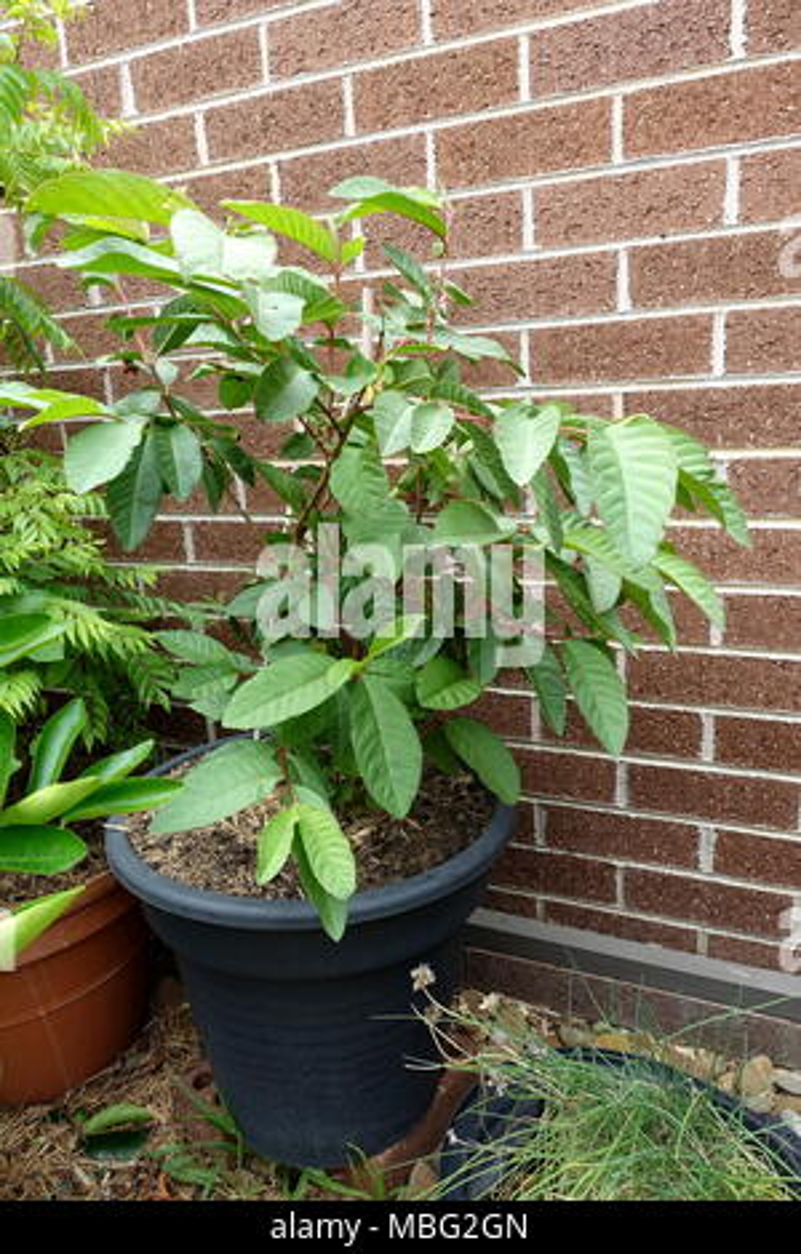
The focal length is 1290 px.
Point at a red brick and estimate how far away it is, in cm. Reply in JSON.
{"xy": [631, 204], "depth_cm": 154.4}
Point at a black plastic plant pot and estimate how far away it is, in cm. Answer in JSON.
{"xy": [316, 999], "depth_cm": 142.5}
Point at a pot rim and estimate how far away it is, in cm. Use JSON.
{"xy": [297, 913], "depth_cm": 132.4}
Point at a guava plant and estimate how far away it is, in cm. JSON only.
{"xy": [375, 497], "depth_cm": 127.1}
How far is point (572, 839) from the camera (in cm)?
179.5
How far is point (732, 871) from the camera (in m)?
1.692
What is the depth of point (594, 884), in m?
1.800
